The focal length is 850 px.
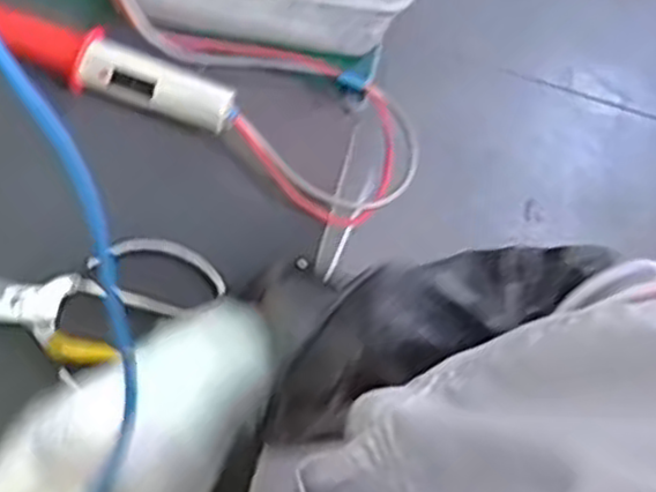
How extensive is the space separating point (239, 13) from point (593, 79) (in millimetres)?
1256

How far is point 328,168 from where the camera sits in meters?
0.636

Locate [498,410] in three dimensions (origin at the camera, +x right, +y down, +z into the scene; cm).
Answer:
(5.2, 5.3, 30.1)

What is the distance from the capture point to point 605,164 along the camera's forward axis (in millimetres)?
1698

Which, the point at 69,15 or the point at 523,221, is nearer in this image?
the point at 69,15

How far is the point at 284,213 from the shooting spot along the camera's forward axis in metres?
0.581

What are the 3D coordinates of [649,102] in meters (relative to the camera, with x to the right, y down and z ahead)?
(0.570, -0.270, 1.743)

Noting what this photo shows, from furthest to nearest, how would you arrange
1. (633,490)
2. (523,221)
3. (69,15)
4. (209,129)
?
(523,221) → (69,15) → (209,129) → (633,490)

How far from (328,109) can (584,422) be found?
407mm

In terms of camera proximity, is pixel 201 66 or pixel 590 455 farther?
pixel 201 66

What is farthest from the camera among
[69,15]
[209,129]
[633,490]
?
[69,15]

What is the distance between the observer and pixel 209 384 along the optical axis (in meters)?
0.338

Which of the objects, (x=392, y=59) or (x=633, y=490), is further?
(x=392, y=59)

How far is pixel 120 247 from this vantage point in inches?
20.84

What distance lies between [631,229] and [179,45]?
1.279m

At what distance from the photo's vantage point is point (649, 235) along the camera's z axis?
1742 millimetres

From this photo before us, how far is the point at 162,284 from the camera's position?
530mm

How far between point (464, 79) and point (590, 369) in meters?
1.461

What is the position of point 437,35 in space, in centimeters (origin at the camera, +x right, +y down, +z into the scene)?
(19.4, -40.5, 169.8)

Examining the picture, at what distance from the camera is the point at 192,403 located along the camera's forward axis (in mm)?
333

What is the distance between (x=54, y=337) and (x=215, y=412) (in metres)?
0.185

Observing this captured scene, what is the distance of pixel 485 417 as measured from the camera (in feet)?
0.987

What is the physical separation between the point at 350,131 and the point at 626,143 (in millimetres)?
1201
